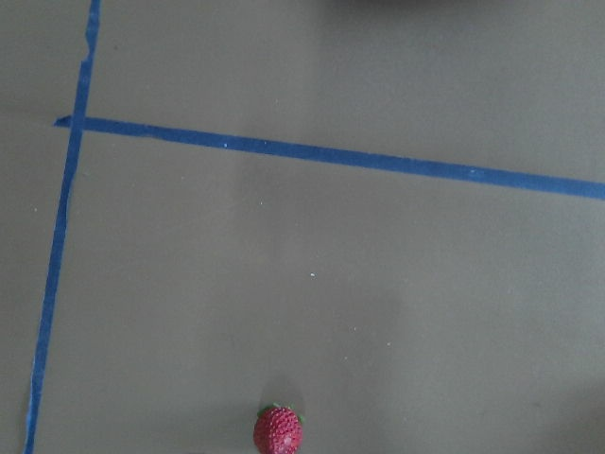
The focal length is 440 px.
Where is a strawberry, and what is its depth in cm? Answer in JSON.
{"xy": [278, 429], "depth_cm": 28.0}
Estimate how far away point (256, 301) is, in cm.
29.8
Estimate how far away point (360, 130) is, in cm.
28.9
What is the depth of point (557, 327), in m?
0.27
